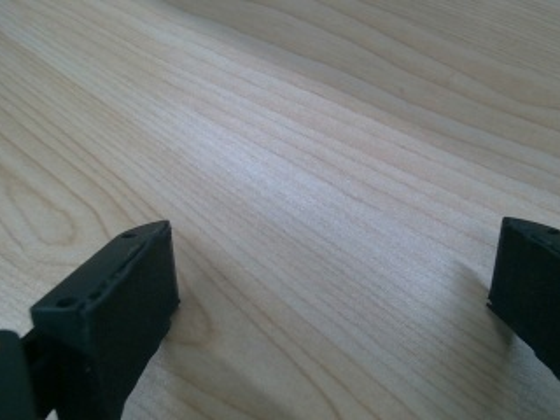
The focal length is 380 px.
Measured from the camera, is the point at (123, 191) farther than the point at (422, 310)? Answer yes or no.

Yes

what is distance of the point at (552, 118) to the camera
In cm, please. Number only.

12.4

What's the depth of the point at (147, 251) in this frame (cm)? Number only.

7.4

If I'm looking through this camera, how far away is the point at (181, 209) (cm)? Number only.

11.4

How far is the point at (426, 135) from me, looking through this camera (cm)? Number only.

12.3

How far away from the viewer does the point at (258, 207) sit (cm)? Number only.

11.3

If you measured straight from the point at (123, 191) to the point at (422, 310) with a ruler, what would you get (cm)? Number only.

9.2

